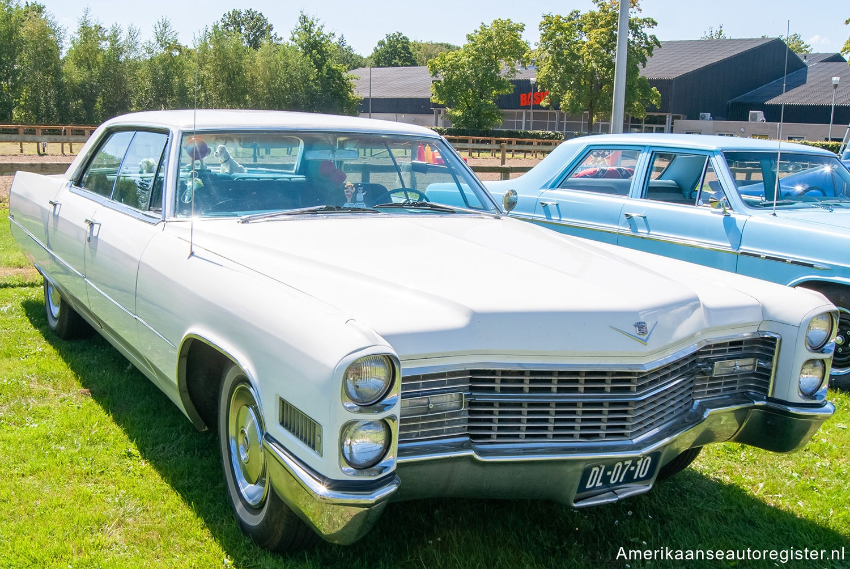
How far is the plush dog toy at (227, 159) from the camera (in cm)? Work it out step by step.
Endpoints: (218, 145), (242, 173)
Physical size ≈ 17.4 cm
Apparent size = √((242 - 218)² + (173 - 145)²) = 37 px
Focal length ≈ 760 px
Distance from the camera = focal length · physical size / apparent size = 760 · 17.4 / 37 = 357.4 cm
